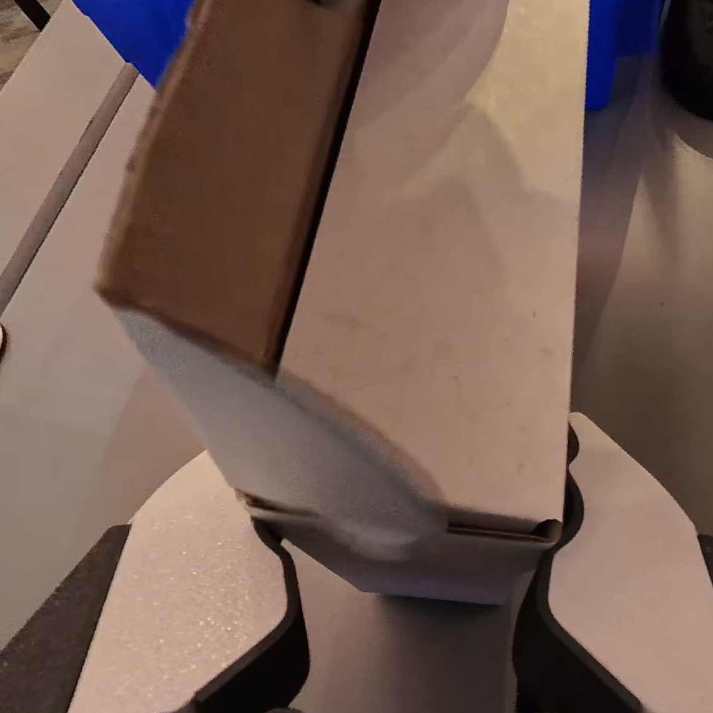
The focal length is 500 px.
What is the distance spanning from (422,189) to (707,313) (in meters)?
0.147

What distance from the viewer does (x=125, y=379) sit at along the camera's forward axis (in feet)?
0.940

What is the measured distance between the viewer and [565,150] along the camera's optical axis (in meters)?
0.100

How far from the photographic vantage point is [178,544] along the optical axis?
84mm

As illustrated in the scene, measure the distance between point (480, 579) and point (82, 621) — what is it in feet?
0.236

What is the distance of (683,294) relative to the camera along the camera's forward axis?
19.0cm

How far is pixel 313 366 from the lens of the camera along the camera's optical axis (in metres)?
0.083

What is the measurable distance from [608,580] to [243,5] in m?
0.088

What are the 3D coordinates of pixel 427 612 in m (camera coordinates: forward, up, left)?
(0.161, -0.090, -0.025)

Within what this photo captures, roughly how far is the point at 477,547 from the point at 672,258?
0.178 m

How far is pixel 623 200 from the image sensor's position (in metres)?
0.225

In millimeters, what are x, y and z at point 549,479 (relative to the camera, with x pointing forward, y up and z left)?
(70, -18, -29)

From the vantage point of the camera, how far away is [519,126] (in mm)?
104

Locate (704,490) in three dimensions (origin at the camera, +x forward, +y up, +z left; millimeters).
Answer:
(148, -44, -116)

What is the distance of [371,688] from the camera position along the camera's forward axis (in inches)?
6.07

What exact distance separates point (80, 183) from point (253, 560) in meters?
0.406

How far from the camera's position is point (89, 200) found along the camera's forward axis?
1.309 ft
